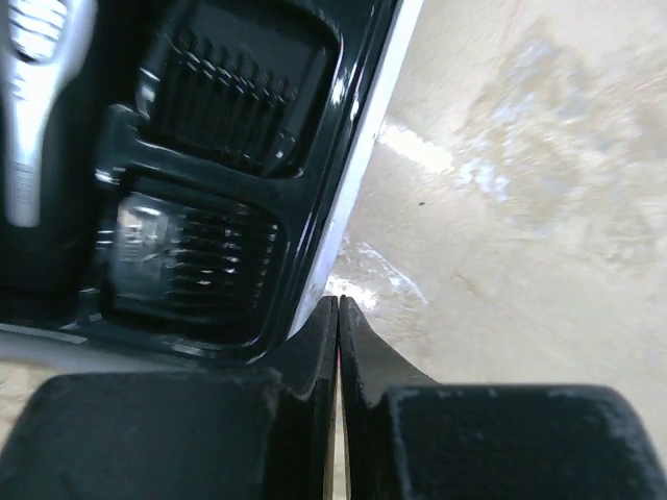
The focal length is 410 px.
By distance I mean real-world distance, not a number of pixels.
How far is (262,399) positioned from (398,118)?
0.173m

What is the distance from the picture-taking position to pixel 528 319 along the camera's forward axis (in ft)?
0.754

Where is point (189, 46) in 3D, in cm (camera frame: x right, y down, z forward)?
(-4.9, -6.8, 13.1)

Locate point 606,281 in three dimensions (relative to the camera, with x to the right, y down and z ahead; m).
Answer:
(0.151, 0.014, 0.232)

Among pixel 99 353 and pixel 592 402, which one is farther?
pixel 99 353

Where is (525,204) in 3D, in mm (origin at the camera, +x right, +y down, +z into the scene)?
(94, -27, 209)

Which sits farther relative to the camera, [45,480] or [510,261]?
[510,261]

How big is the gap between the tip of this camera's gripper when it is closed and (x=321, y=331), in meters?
0.044

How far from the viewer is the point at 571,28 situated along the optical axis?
0.188 meters

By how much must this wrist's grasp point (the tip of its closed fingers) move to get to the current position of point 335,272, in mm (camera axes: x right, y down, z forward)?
(-2, -10, 52)

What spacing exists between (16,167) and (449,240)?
0.574ft

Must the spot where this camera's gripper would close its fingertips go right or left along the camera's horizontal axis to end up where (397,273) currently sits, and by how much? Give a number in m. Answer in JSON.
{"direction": "right", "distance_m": 0.030}

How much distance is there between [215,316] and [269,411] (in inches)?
4.88

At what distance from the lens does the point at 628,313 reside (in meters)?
0.241

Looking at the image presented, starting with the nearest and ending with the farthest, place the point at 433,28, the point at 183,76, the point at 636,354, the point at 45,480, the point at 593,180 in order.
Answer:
1. the point at 45,480
2. the point at 183,76
3. the point at 433,28
4. the point at 593,180
5. the point at 636,354

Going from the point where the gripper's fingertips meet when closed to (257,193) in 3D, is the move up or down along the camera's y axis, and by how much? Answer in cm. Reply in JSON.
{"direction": "up", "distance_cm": 4.1}

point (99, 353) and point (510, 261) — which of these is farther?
point (510, 261)

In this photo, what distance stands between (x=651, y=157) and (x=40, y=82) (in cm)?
26.8

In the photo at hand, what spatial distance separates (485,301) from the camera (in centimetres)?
22.1

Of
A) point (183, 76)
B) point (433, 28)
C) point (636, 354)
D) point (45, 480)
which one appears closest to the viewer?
point (45, 480)

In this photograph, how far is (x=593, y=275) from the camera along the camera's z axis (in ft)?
0.751

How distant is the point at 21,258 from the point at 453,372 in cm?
20.5

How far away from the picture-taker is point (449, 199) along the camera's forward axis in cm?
20.1

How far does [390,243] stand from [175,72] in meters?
0.118

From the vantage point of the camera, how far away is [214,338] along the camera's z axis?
0.499 ft

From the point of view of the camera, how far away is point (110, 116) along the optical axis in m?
0.127

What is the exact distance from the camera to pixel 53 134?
118 mm
